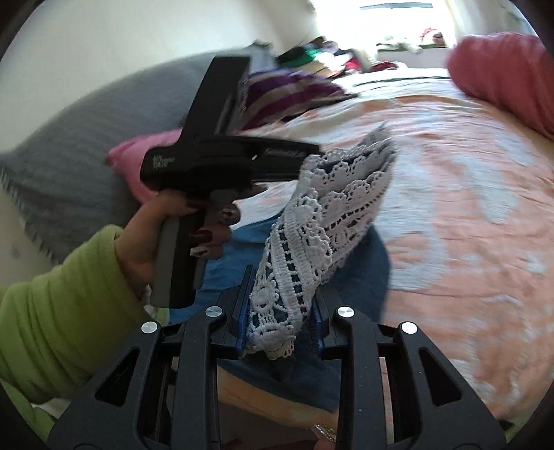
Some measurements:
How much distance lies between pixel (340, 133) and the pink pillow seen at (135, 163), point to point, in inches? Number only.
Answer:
26.0
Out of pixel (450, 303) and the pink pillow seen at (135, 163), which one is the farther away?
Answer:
pink pillow seen at (135, 163)
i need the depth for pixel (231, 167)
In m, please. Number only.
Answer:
0.119
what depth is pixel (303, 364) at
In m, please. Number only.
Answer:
0.146
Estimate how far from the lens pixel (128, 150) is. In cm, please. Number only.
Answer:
61.3
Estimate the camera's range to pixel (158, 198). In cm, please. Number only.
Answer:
13.7
